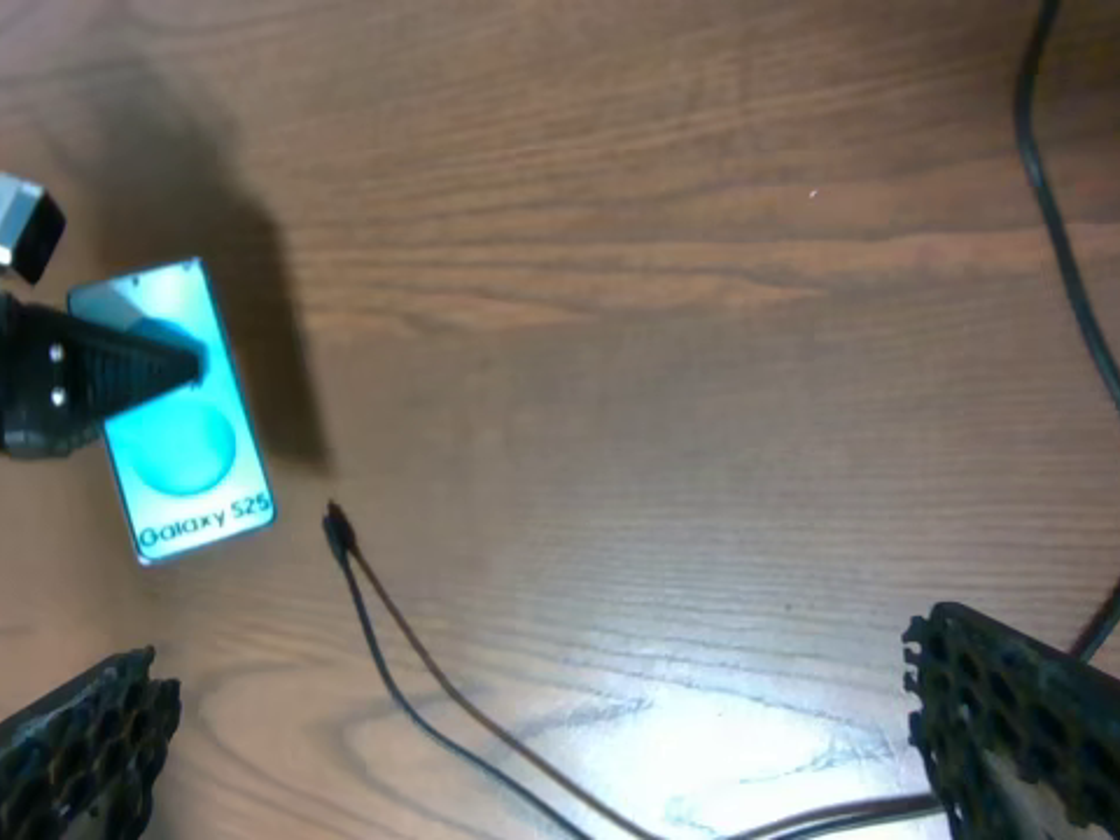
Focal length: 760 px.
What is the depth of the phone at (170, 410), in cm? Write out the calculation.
Actual size ~ 6.6 cm
Edge pixels: (103, 429), (238, 391)
Size in pixels = sqrt((238 - 103)**2 + (429 - 391)**2) = 140 px
Distance = focal length * actual size / size in pixels = 760 * 6.6 / 140 = 35.8 cm
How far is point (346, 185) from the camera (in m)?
0.428
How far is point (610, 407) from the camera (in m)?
0.356
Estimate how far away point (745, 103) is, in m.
0.333
